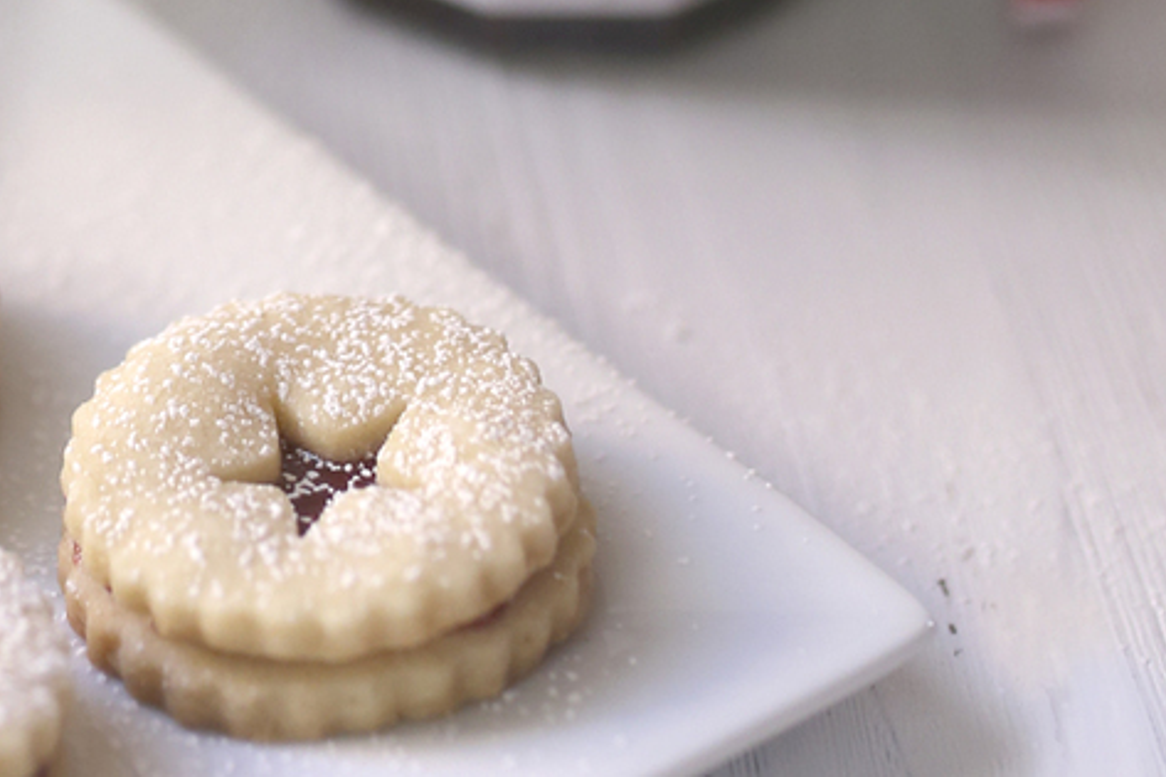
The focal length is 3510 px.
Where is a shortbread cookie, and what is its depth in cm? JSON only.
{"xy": [334, 684], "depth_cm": 36.4}
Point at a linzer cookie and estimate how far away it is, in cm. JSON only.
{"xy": [321, 519], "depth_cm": 37.3}
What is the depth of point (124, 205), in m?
0.457
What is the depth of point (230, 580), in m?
0.362
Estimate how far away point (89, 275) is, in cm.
44.4
